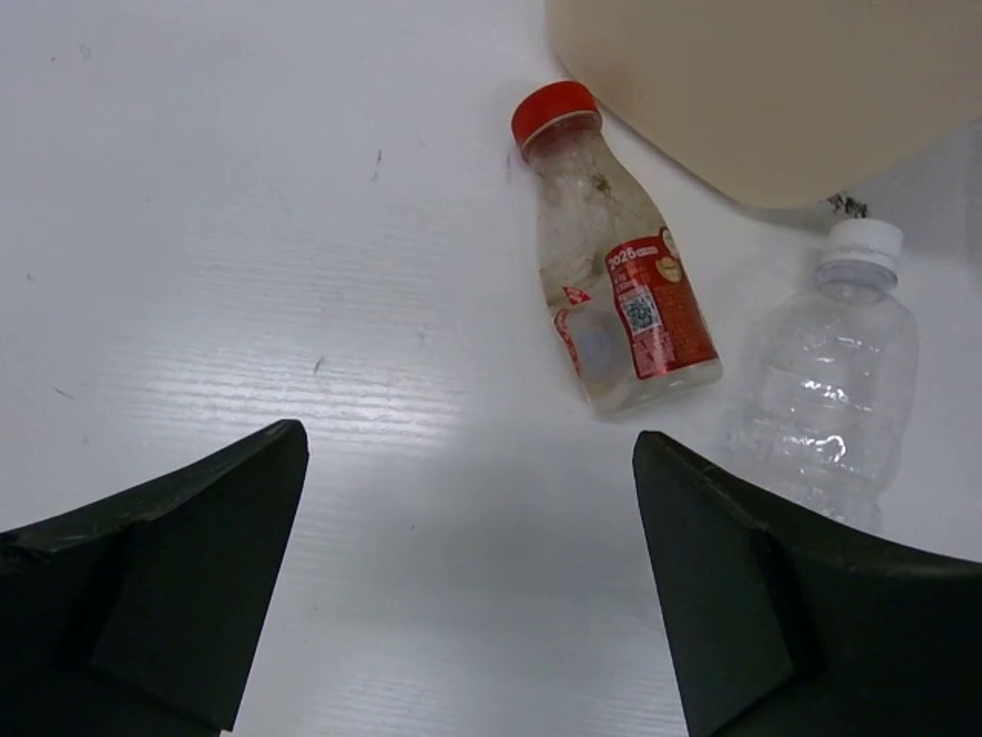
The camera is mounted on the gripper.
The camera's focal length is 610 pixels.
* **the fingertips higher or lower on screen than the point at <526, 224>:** lower
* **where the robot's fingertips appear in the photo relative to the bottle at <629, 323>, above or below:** below
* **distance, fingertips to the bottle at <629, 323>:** 12cm
